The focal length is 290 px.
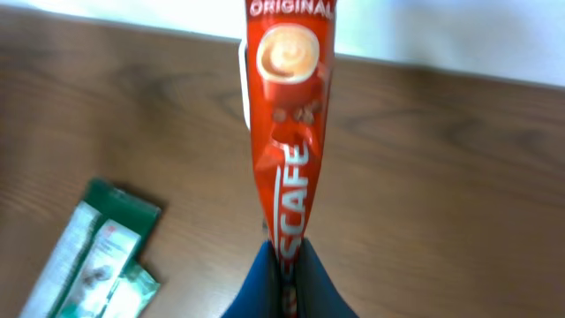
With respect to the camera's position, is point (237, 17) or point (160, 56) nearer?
point (237, 17)

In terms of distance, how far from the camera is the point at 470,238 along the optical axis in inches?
13.96

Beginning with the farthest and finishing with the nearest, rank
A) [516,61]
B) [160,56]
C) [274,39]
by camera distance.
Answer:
[160,56] > [516,61] > [274,39]

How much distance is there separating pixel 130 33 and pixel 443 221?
1.896 ft

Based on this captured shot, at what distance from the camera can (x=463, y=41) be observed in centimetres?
35.7

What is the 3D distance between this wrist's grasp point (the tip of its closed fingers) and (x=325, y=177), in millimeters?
309

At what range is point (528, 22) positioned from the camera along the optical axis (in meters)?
0.322

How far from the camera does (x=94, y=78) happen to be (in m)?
0.492

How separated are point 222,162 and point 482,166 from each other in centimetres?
35.3

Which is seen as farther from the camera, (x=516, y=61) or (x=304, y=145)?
(x=516, y=61)

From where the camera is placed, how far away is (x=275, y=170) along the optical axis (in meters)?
0.080

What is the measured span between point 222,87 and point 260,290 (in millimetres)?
422

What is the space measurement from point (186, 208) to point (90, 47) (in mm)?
350

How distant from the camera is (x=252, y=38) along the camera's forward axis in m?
0.080

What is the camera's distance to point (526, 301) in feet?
1.090

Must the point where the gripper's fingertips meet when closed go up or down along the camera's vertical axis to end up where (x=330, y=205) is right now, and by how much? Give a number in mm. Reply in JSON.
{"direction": "down", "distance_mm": 30}

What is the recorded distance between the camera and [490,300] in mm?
338

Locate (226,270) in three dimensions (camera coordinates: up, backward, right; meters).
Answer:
(-0.154, -0.390, -0.073)

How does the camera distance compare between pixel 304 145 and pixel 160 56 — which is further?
pixel 160 56

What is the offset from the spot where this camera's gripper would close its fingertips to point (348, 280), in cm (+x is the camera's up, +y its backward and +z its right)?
(-12.2, -27.0, 8.8)

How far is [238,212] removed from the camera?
0.405 m

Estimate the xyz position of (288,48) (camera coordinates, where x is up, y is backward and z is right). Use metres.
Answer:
(0.029, -0.077, 0.002)

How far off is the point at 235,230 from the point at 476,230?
312mm

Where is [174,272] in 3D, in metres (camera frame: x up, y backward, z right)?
(-0.161, -0.400, -0.148)

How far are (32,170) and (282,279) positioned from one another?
0.574 m

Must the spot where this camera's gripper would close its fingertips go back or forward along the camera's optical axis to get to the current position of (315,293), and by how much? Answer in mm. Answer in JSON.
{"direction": "back", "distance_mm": 35}

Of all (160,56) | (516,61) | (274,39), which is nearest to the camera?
(274,39)
